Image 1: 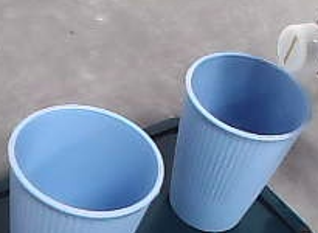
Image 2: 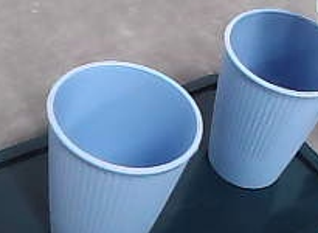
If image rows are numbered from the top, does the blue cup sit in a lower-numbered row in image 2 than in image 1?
yes
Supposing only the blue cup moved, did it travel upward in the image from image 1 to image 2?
yes
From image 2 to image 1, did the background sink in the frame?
yes
